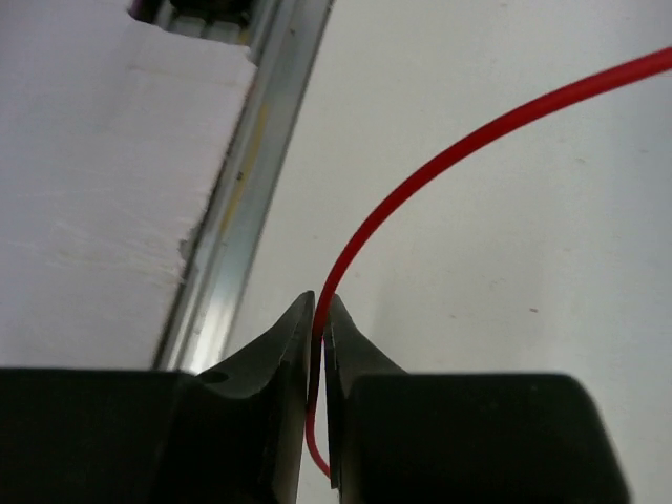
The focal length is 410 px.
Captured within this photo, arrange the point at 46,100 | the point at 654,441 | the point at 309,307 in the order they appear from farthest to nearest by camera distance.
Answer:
the point at 46,100
the point at 654,441
the point at 309,307

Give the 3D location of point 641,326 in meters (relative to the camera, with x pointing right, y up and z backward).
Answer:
(0.197, -0.044, -0.262)

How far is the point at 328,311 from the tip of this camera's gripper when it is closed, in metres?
0.027

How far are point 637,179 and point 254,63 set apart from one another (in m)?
0.292

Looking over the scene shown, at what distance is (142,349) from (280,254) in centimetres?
10.7

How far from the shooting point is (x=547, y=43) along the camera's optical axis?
1.027ft

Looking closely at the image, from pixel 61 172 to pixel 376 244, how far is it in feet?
0.754

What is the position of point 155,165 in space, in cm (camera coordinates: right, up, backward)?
(-12.9, 6.6, -29.2)

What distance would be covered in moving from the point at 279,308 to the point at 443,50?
230 millimetres

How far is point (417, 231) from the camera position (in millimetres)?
279

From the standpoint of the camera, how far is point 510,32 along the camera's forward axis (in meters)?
0.316

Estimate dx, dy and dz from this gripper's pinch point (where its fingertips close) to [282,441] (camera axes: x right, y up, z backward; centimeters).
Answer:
(-0.3, -1.6, 7.7)

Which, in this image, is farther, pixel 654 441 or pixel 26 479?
pixel 654 441

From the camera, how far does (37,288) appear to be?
0.270 metres

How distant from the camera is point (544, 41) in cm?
31.4

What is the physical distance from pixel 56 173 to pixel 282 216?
16.7cm

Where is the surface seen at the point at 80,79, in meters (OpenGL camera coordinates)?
(-0.195, 0.137, -0.310)

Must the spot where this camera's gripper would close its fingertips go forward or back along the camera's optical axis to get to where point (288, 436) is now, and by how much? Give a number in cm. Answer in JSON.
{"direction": "back", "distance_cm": 6.8}

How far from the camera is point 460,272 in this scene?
0.893 ft

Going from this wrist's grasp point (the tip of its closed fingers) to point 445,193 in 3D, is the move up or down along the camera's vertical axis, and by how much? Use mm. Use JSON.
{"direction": "up", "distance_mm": 61}

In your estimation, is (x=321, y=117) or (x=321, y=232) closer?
(x=321, y=232)

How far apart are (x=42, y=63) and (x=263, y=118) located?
18.0cm

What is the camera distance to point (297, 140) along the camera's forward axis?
11.66 inches

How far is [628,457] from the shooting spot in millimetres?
244

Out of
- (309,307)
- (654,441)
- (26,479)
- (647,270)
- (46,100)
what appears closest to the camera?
(26,479)

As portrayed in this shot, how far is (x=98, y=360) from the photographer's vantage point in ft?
0.848
